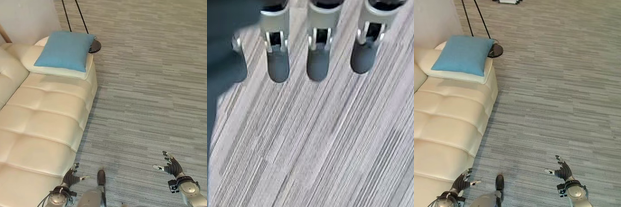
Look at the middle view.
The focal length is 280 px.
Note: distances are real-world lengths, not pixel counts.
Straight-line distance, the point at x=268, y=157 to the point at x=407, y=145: 37.2 centimeters.
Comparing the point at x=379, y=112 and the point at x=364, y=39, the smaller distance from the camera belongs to the point at x=364, y=39.
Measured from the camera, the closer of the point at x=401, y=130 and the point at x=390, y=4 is the point at x=390, y=4.
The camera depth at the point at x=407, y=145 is 61.2 centimeters.
